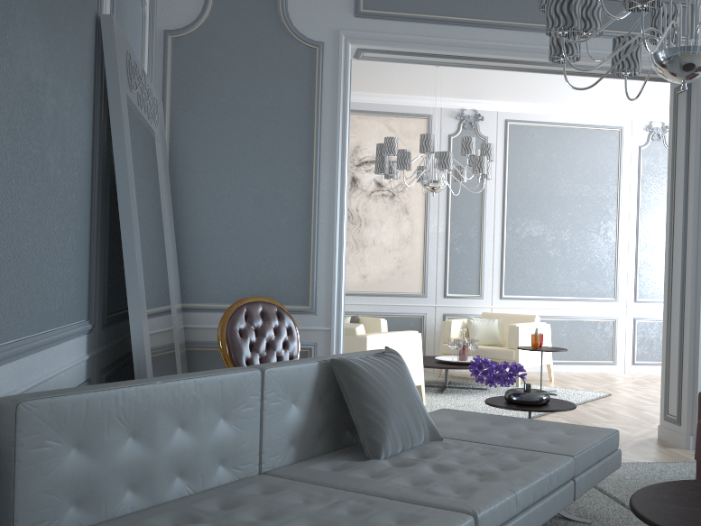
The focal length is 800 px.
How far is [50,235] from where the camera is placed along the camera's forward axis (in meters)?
2.17

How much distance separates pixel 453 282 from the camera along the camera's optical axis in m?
8.07

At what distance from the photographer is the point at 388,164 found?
6.60 meters

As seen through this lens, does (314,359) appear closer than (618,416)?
Yes

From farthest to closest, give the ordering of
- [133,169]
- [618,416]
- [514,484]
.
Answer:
1. [618,416]
2. [133,169]
3. [514,484]

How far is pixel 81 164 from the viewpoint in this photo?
99.4 inches

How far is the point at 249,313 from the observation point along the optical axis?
3.93 meters

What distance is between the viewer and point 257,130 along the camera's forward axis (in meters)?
4.24

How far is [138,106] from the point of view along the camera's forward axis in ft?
10.5

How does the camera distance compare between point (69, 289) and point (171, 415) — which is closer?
point (171, 415)

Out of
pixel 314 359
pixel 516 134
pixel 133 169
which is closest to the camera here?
pixel 314 359

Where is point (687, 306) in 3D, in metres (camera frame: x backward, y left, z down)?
(-4.56, -1.96, 0.25)

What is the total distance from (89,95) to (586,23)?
183cm

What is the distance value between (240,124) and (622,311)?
546 cm

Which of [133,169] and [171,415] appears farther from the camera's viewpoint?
[133,169]

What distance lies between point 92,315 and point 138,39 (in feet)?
4.81

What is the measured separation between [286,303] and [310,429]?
1723 mm

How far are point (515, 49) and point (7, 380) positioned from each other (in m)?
3.40

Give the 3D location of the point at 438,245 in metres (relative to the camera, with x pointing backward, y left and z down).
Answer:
(-8.06, -0.89, -0.17)

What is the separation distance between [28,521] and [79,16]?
1.48m

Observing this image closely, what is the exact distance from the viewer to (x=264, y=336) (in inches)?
155

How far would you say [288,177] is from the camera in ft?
14.0

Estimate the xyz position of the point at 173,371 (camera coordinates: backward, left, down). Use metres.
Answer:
(-3.64, 0.79, 0.49)
